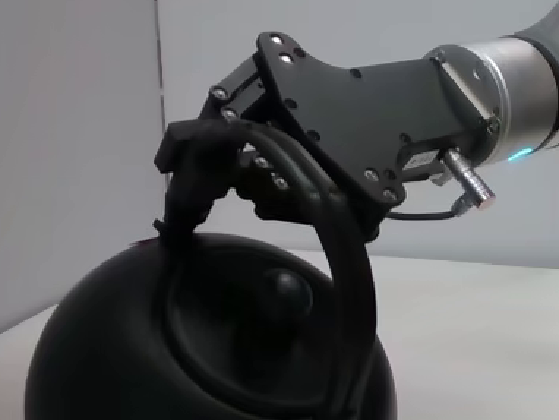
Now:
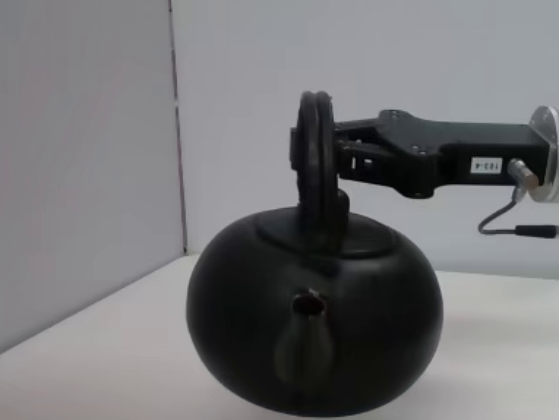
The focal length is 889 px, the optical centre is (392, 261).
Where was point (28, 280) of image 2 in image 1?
[14, 269]
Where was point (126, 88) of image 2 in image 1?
[111, 77]
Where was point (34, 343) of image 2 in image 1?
[20, 331]
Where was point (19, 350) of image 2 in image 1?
[6, 339]
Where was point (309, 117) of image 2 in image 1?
moved
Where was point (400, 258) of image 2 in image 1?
moved
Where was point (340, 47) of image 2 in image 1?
[325, 37]
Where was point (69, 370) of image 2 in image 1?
hidden
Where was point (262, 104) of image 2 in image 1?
hidden
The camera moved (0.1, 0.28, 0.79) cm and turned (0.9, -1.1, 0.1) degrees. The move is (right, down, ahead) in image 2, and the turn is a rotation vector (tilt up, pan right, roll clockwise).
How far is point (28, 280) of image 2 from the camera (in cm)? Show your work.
In image 1: (14, 269)
Lens distortion: small
Without the rotation = (14, 269) rotated by (-0.9, 1.1, -0.1) degrees = (34, 283)
Parallax in x = 34 - 28 = 6 px, too small to triangulate
Depth: about 66.9 cm
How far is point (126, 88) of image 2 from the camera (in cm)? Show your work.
In image 1: (111, 77)
Lens distortion: small
Without the rotation = (111, 77) rotated by (-0.9, 1.1, -0.1) degrees = (130, 93)
Parallax in y = 93 - 88 = 5 px, too small to triangulate
Depth: about 77.1 cm
